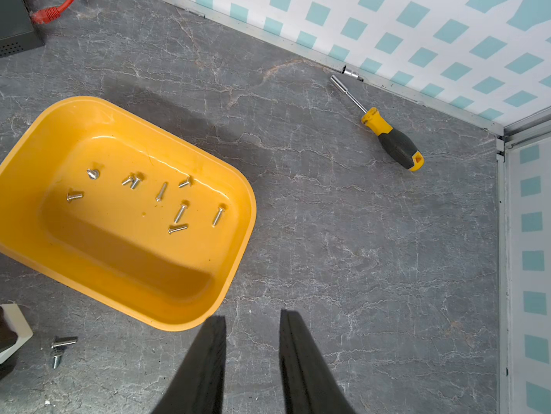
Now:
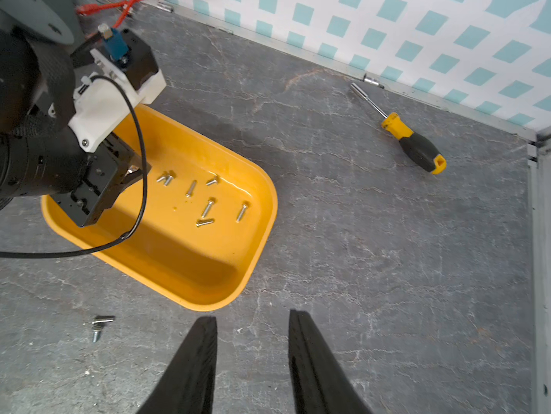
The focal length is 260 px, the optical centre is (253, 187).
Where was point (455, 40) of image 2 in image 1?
[435, 33]
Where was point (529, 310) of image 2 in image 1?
[495, 301]
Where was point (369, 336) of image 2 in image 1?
[349, 337]
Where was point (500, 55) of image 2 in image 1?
[476, 51]
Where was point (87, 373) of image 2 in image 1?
[47, 402]
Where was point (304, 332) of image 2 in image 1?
on the gripper
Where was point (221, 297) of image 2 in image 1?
[198, 311]
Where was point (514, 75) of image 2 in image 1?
[488, 70]
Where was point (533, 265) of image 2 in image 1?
[499, 257]
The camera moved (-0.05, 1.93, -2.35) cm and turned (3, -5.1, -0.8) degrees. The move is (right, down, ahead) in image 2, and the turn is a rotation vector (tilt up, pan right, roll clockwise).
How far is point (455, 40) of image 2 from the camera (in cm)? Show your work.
Match in image 1: (435, 33)
Lens distortion: small, but non-square pixels can throw off triangulation
Depth by eye ≈ 39.7 cm
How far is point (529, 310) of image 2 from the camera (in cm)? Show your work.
Match in image 1: (495, 301)
Lens distortion: small, but non-square pixels can throw off triangulation
Depth by eye ≈ 36.9 cm
